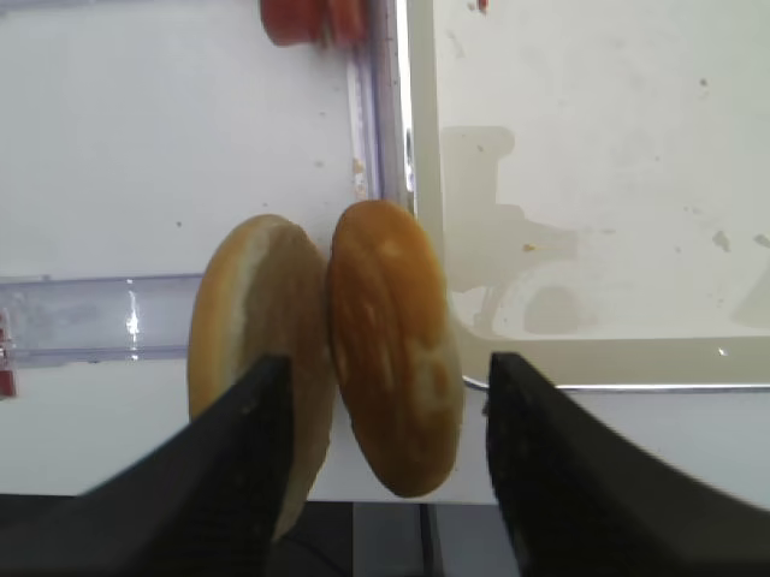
Prompt: Please check if the fingers are aligned to the tray at <578, 362> within 2 inches.
(A) Yes
(B) No
Response: B

Prompt: If we only count the gripper's forward direction, how far is the tray at <578, 362> from the fingertips?
(A) 5.7 inches
(B) 3.2 inches
Response: B

